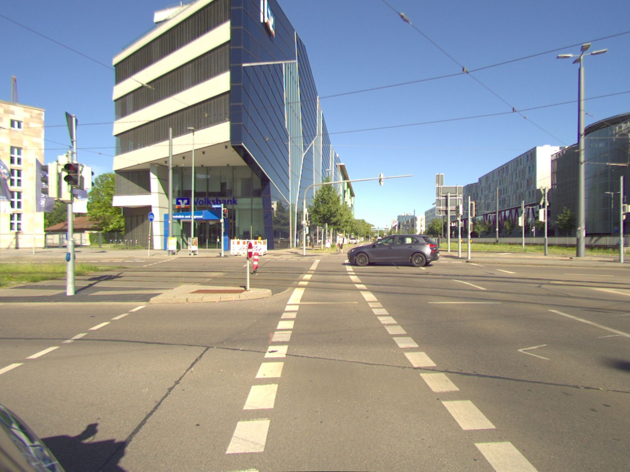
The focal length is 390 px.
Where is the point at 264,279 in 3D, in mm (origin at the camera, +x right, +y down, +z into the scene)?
(-1676, 1425, 13253)

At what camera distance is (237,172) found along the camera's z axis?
1575 inches

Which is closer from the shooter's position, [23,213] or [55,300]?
[55,300]

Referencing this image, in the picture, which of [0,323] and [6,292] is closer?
[0,323]

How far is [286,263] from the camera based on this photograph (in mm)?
21400

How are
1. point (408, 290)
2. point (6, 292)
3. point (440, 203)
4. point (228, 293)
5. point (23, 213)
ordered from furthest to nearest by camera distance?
1. point (23, 213)
2. point (440, 203)
3. point (6, 292)
4. point (408, 290)
5. point (228, 293)

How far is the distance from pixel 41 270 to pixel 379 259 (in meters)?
14.0

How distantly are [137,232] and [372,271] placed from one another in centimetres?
3655

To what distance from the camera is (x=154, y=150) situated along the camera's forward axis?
3692 cm

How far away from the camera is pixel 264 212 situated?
36726 millimetres

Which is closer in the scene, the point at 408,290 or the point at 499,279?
the point at 408,290

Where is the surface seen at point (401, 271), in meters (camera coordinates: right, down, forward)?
(3.50, 1.41, 15.82)

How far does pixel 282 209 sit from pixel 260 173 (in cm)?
2565

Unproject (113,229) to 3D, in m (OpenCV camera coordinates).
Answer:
(-35.61, -1.07, 71.02)

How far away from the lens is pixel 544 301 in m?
8.00

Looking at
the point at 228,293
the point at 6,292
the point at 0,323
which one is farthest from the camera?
the point at 6,292

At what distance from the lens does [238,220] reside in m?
41.5

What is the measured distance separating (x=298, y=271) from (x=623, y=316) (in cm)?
1141

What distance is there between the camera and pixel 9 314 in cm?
777

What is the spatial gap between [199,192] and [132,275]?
26.2m

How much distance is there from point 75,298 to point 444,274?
457 inches

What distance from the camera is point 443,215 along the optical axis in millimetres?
29924

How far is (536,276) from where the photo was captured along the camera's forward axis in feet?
44.8
